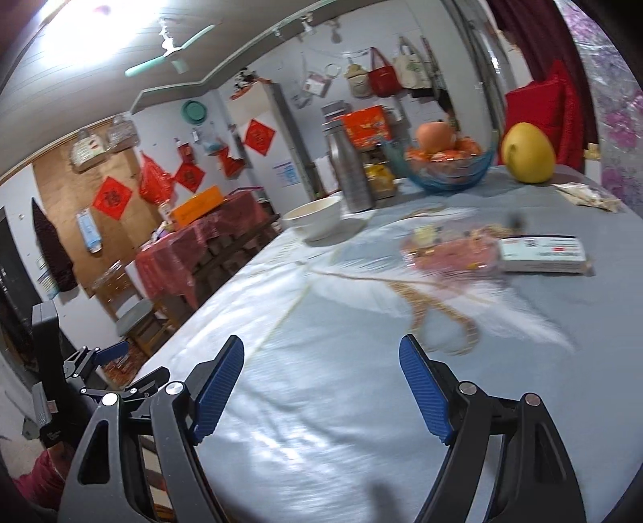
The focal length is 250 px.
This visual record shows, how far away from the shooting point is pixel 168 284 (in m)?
1.459

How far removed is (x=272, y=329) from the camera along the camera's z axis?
256 millimetres

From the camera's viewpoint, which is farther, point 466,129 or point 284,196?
point 284,196

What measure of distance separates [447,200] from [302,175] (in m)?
2.192

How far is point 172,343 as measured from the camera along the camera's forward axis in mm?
306

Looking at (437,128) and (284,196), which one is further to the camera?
(284,196)

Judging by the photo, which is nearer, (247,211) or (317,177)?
(247,211)

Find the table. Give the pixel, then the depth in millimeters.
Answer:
[361, 402], 150 millimeters

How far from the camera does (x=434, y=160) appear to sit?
1.305 ft

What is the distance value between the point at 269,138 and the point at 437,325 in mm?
2500

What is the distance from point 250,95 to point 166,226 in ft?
4.955

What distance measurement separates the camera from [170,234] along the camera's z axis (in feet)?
5.041

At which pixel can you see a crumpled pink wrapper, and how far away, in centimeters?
(450, 251), 22.7 centimeters

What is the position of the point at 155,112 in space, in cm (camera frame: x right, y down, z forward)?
(-180.2, -171.8, 174.5)

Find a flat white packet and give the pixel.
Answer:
(542, 254)

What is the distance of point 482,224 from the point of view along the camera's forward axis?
0.279 meters

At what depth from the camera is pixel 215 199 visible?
5.076 feet

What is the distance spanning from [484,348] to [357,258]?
204mm

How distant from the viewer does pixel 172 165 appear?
2.048 metres

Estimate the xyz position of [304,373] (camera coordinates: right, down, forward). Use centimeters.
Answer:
(-1.6, 8.1, 18.9)

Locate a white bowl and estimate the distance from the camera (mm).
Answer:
(313, 219), 399 mm
